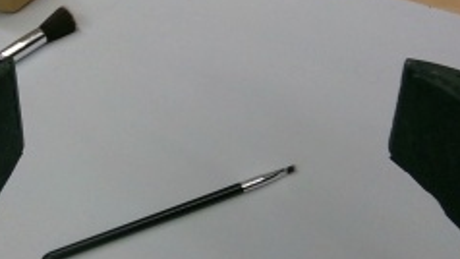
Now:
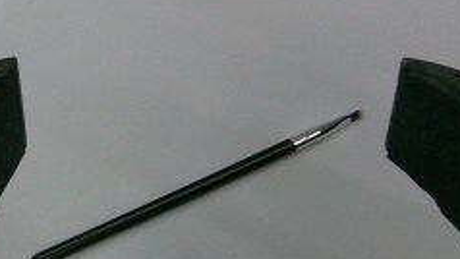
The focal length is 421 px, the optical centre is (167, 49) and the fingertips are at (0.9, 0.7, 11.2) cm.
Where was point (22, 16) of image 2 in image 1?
[48, 79]
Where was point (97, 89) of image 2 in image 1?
[101, 135]
